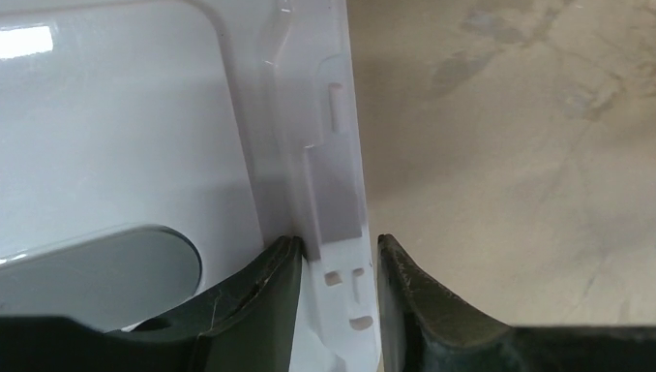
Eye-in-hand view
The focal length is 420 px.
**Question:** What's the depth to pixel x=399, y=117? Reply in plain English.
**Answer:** Along the camera's viewing axis, pixel x=399, y=117 is 16.0 cm out.

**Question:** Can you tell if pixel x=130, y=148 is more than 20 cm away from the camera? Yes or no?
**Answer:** no

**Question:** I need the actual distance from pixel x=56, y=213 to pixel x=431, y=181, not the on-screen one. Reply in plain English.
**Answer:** As the crow flies, pixel x=56, y=213 to pixel x=431, y=181 is 13.4 cm.

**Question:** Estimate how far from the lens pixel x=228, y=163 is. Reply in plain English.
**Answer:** Pixel x=228, y=163 sits 14.0 cm from the camera.

